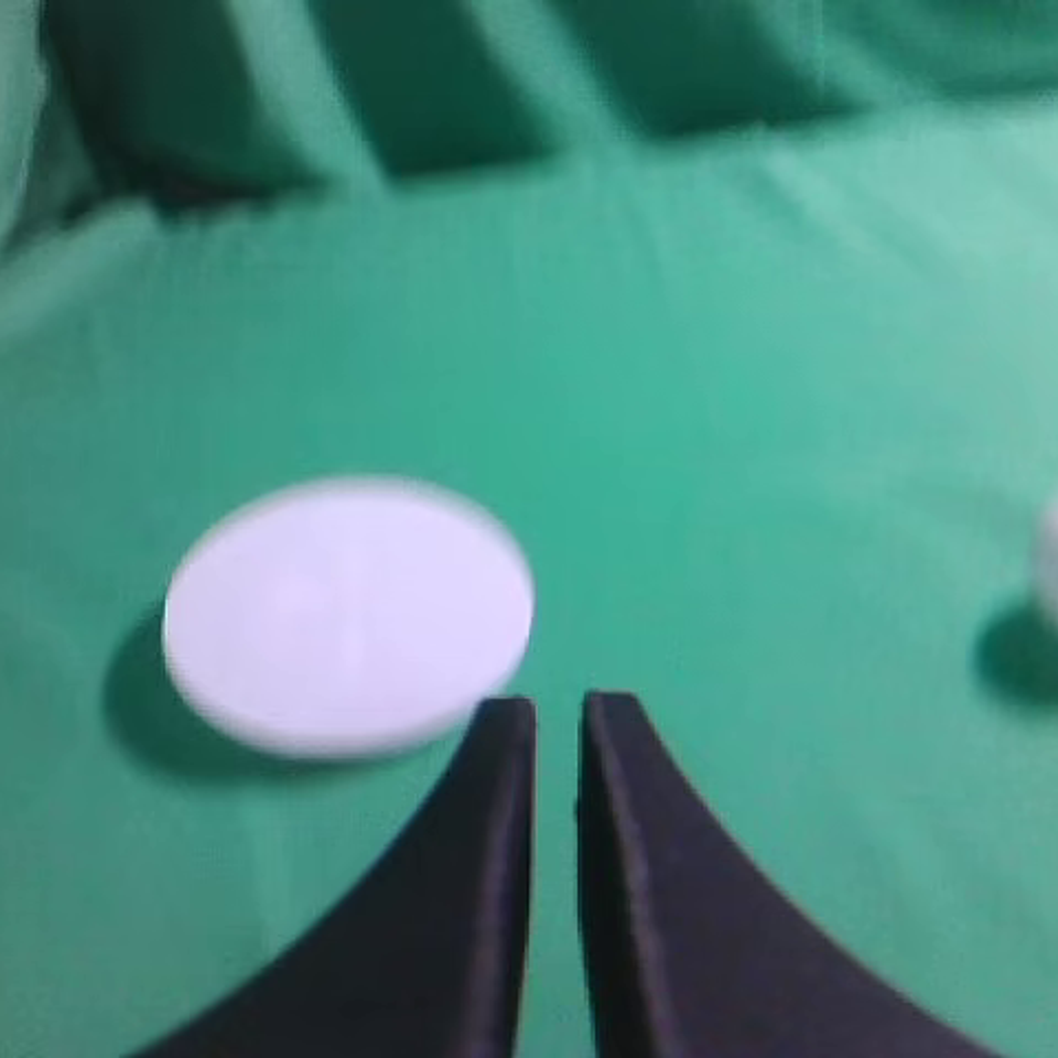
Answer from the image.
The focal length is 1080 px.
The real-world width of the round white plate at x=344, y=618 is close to 0.117 meters.
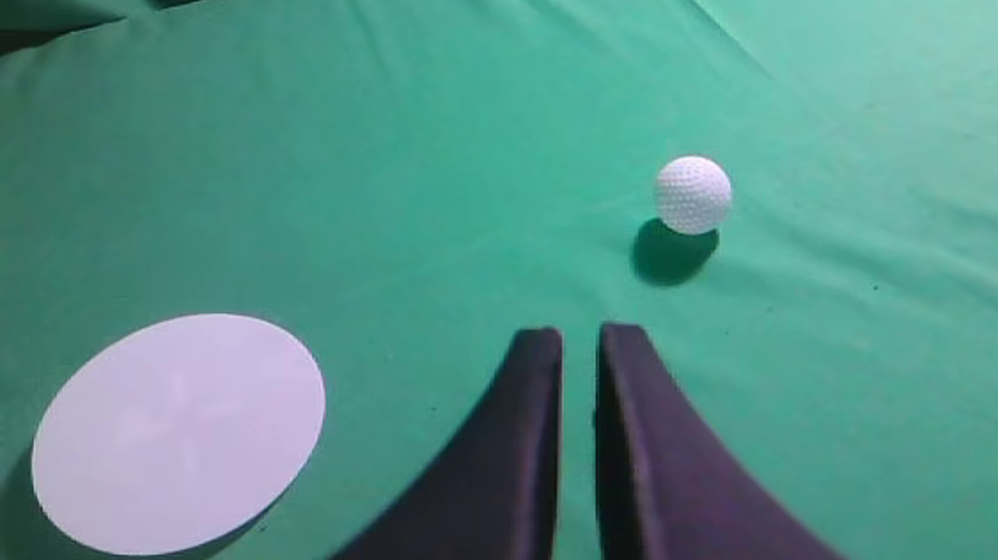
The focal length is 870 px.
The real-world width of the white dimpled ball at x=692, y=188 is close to 0.037 meters.
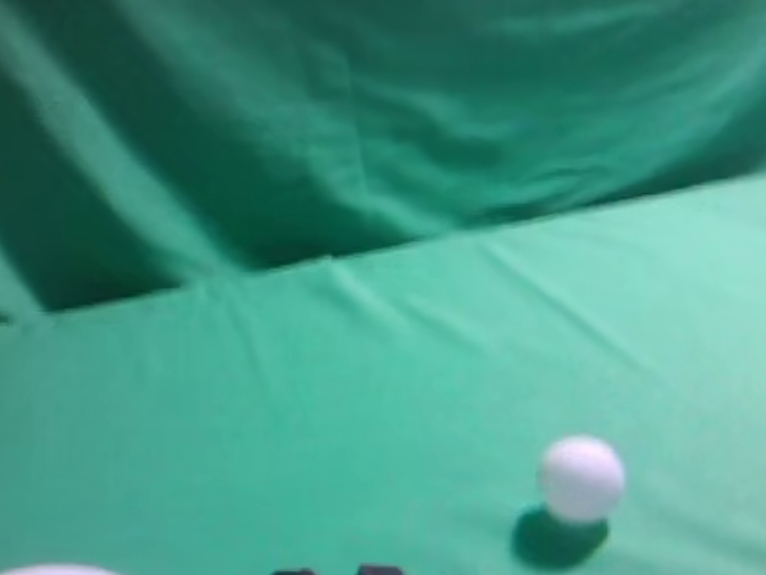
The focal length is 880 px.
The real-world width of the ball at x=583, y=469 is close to 0.038 meters.
